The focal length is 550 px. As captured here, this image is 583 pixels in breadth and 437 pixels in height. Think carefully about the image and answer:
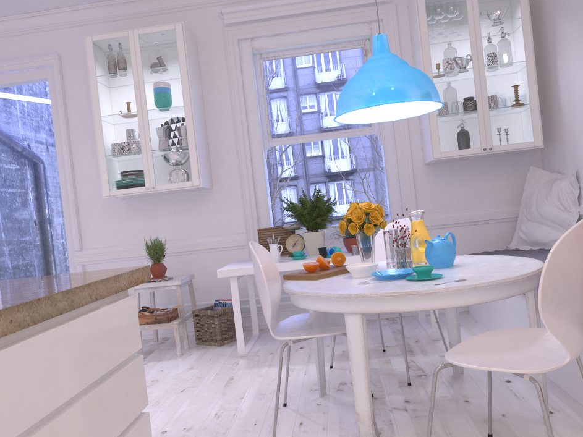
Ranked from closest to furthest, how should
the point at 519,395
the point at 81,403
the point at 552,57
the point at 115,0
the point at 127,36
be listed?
the point at 81,403
the point at 519,395
the point at 552,57
the point at 127,36
the point at 115,0

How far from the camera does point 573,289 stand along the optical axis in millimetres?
1534

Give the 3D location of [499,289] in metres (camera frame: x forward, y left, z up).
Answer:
(2.00, -0.76, -0.26)

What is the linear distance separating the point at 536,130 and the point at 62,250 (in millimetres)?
4713

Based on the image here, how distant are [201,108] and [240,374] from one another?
2310 mm

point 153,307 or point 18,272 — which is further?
point 18,272

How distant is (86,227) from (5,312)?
415 cm

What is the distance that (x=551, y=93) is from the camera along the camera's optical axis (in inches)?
165

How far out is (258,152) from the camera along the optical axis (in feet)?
15.5

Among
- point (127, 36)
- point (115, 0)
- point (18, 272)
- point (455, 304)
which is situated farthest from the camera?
point (18, 272)

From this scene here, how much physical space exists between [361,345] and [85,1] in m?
4.04

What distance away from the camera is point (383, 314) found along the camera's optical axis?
4575 mm

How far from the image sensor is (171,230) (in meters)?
4.76

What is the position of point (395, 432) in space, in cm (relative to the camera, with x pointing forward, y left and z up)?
(226, -43, -89)

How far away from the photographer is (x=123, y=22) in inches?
188

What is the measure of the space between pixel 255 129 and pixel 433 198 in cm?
162

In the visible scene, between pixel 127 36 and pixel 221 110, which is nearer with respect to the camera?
pixel 127 36

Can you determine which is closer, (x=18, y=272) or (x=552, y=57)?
(x=552, y=57)

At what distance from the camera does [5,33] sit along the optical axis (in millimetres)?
4849

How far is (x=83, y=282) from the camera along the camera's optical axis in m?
1.25

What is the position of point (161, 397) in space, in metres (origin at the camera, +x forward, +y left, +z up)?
(3.06, 0.73, -1.01)

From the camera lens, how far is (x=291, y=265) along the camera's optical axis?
366 cm

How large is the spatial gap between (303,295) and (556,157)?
292 cm
